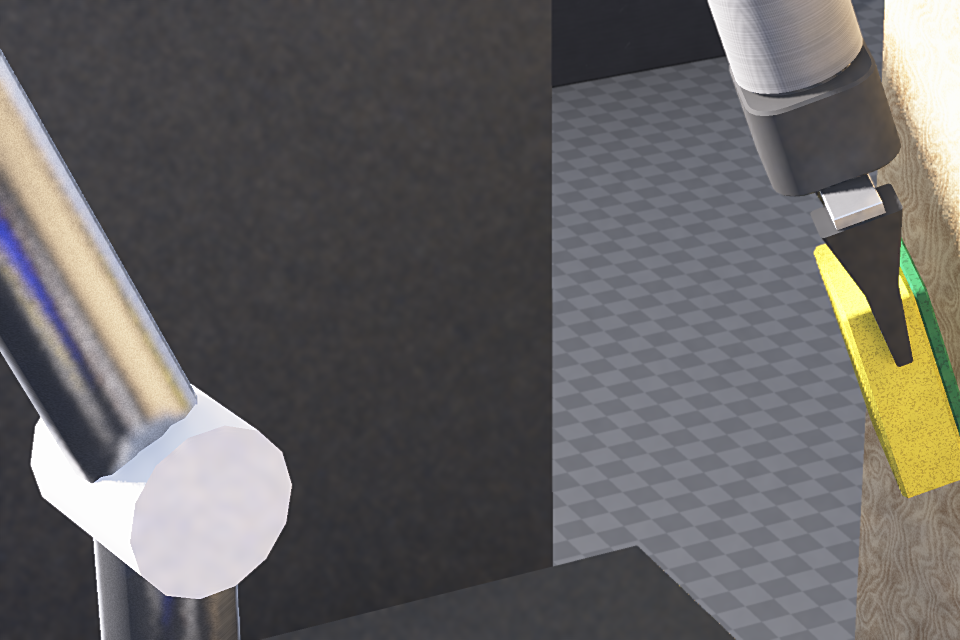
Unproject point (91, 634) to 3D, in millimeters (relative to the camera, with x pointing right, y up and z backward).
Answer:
(-191, -154, -1460)

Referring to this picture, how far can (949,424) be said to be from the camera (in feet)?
4.306

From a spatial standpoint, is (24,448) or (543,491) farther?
(543,491)

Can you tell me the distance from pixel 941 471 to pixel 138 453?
0.417 metres

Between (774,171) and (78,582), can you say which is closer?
(774,171)

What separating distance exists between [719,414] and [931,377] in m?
1.818

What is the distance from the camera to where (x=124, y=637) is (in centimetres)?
111.5

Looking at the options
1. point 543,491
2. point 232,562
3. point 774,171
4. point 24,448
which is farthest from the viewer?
point 543,491

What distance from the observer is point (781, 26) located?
1.215 meters

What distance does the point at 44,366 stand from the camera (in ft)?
3.414

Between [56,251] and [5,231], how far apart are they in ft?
0.069

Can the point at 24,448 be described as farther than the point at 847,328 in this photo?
Yes

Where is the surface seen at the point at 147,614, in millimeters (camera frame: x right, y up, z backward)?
(-123, -109, -1106)

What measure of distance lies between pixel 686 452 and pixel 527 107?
161.9 cm

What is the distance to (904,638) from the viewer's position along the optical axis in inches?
58.69

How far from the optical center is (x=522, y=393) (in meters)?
1.516

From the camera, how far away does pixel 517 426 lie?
1.522 meters

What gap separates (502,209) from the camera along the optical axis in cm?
146.7

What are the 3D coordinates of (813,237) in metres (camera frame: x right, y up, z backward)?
(0.395, 0.098, -3.524)

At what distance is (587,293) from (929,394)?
2.089 m

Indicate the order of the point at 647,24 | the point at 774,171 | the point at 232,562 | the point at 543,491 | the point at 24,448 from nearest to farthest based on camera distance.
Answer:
the point at 232,562 < the point at 774,171 < the point at 24,448 < the point at 543,491 < the point at 647,24

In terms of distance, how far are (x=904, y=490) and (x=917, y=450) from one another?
2.1cm

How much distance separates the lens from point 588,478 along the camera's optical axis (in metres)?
2.993
